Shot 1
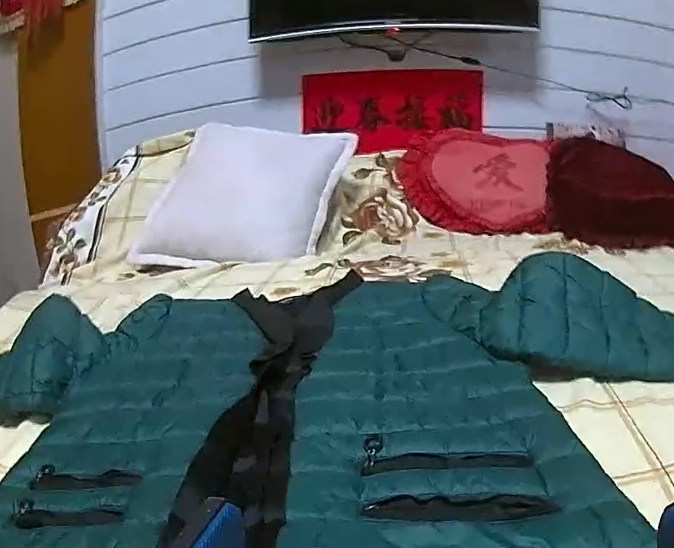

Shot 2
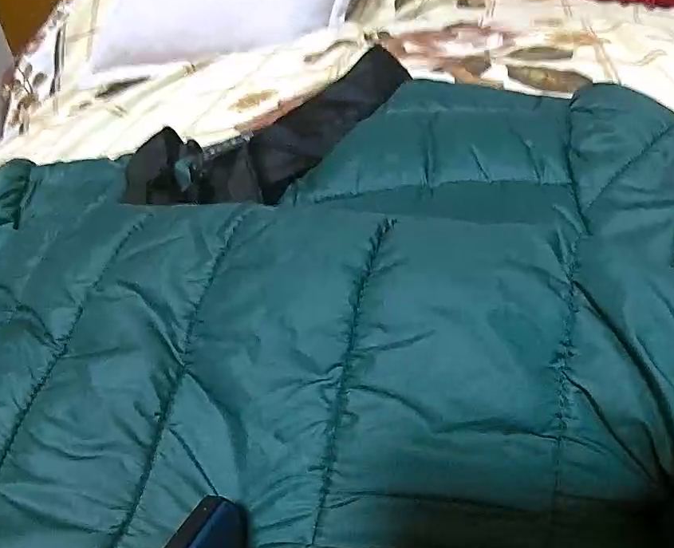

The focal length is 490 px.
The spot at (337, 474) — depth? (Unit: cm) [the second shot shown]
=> roughly 9.9 cm
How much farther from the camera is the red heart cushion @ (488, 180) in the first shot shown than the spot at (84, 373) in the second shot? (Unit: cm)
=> 106.5 cm
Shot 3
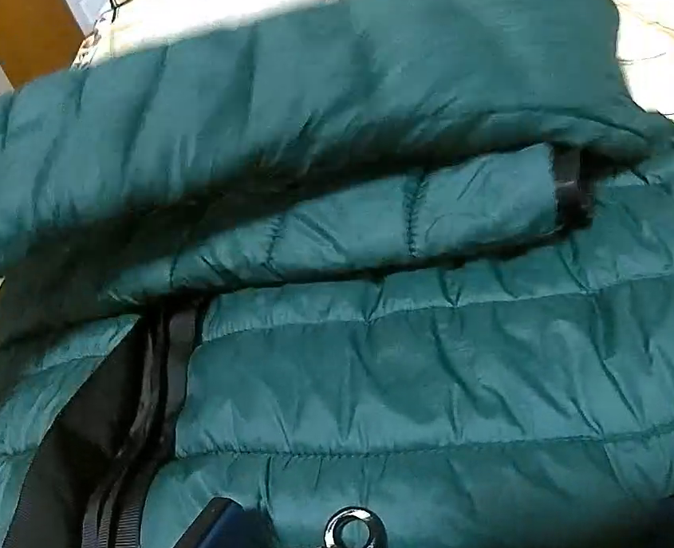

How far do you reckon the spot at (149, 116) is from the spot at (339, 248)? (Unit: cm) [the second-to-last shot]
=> roughly 41.8 cm
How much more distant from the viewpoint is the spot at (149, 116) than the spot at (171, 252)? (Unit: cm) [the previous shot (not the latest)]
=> roughly 30.5 cm
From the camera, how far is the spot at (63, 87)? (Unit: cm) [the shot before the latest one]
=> roughly 75.1 cm
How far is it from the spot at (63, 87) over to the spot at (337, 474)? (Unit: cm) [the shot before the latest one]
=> roughly 91.4 cm
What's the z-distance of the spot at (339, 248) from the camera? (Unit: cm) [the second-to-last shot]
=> roughly 13.5 cm
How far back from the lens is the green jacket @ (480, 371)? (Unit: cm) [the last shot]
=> roughly 11.8 cm
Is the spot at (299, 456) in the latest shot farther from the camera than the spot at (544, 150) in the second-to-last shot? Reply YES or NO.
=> NO
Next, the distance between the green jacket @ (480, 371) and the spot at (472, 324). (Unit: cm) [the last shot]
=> roughly 1.7 cm
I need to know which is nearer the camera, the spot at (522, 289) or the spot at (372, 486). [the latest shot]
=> the spot at (372, 486)
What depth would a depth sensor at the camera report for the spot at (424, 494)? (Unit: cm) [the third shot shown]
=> roughly 10.1 cm
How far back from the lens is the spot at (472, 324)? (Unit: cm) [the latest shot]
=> roughly 13.1 cm
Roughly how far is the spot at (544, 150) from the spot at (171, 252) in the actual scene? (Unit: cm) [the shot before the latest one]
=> roughly 13.5 cm
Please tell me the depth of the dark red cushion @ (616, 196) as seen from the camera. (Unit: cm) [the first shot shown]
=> roughly 113.8 cm
